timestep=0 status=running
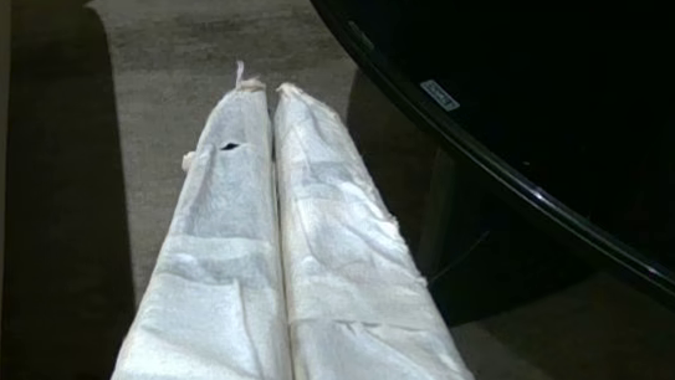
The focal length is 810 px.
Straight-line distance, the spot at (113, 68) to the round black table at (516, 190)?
764 millimetres
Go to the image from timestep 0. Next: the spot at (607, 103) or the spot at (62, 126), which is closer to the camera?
the spot at (607, 103)
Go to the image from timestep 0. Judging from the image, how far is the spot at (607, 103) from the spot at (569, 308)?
482 millimetres
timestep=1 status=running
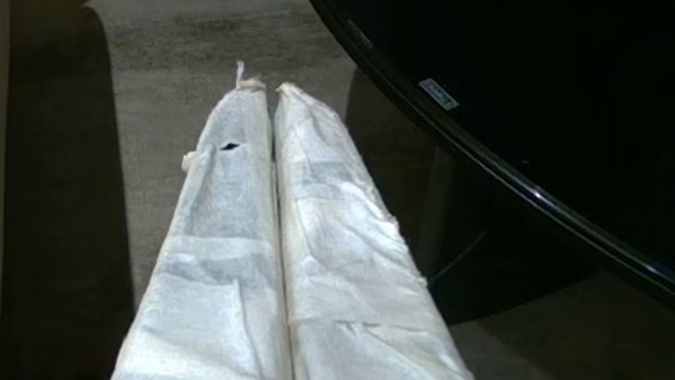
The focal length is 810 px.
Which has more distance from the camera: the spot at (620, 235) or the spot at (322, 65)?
the spot at (322, 65)
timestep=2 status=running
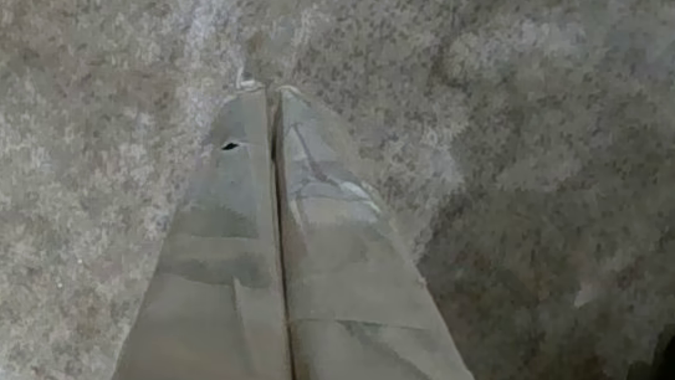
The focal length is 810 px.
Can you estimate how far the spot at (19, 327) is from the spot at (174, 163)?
157 millimetres
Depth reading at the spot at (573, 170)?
571 millimetres
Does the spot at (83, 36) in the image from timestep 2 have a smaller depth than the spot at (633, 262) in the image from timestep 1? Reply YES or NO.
NO
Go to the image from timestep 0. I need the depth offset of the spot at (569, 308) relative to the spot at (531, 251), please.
134 millimetres
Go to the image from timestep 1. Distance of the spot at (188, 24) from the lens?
1154 millimetres
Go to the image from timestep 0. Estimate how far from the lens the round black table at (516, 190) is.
440 millimetres
